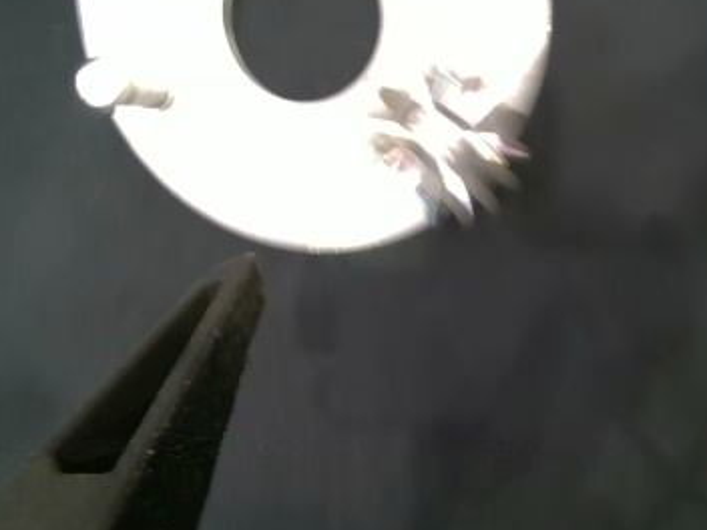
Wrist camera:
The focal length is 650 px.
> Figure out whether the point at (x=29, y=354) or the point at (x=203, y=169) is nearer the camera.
point at (x=203, y=169)
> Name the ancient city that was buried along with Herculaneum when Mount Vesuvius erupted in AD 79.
Pompeii was buried along with Herculaneum in that eruption.
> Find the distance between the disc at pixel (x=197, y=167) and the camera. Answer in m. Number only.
0.23
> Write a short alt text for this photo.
A dark, pointed gripper finger reaches toward a brightly glaring round disc with a central hole against a dark background.
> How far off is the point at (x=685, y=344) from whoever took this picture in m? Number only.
0.21
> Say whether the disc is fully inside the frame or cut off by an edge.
The disc is cut off by the top edge of the photo.
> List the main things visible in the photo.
A bright, shiny disc with a round hole, a small rounded peg at its left edge, a blurry faceted shiny piece at its right, and a dark tapered gripper finger are in view over a dark surface.
